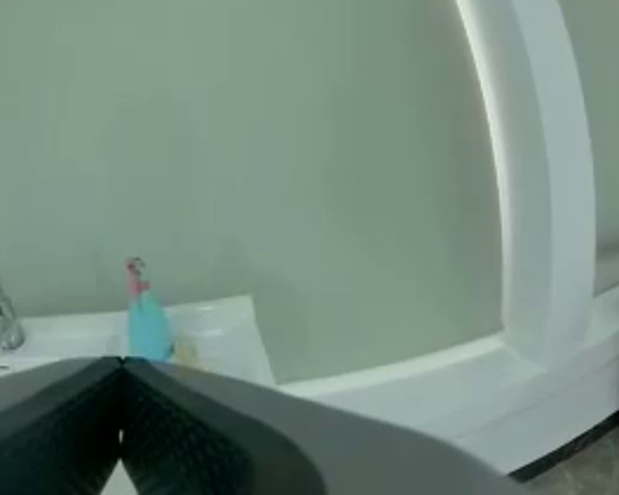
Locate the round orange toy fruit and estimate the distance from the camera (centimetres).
not visible

